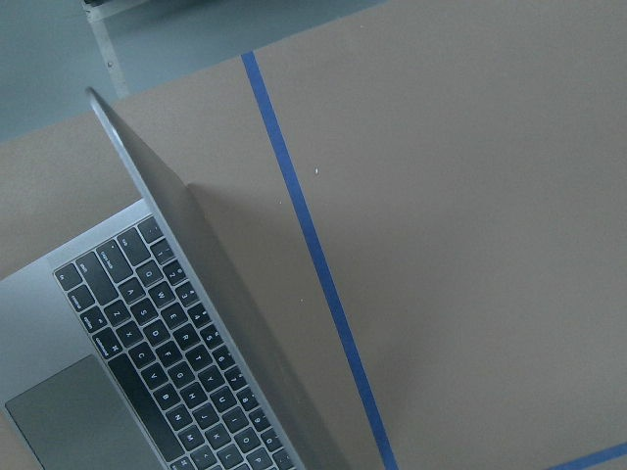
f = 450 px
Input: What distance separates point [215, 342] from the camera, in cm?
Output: 36.6 cm.
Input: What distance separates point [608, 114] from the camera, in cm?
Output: 35.6 cm.
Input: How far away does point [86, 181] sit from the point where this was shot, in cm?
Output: 37.2 cm.
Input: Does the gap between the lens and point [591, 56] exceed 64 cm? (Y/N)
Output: N.
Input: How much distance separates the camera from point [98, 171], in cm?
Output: 37.1 cm.
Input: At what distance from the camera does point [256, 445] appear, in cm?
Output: 37.1 cm.
